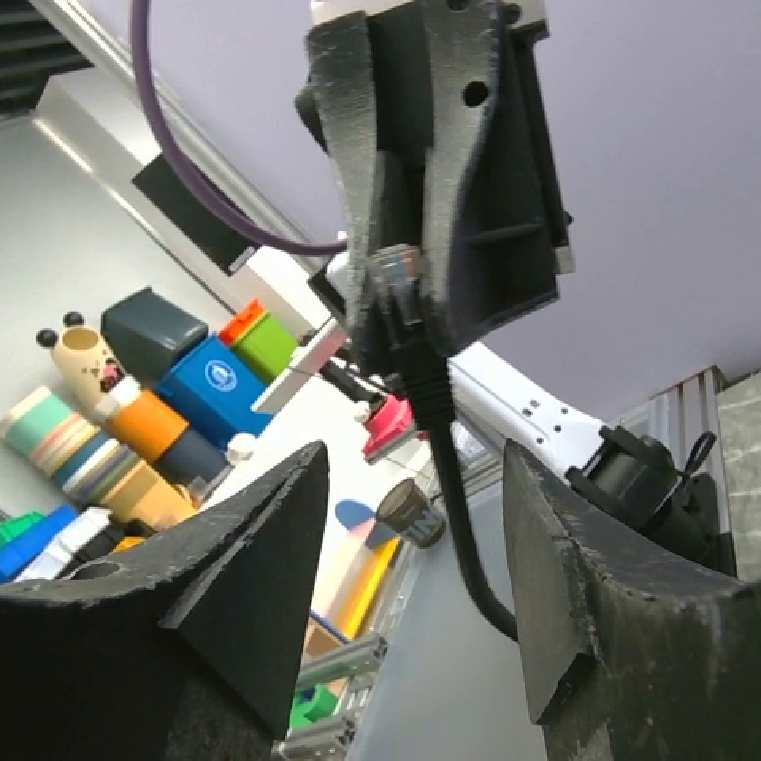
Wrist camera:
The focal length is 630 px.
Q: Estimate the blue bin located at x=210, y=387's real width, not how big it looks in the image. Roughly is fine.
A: 43 cm
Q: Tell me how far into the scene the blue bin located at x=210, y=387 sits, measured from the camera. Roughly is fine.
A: 258 cm
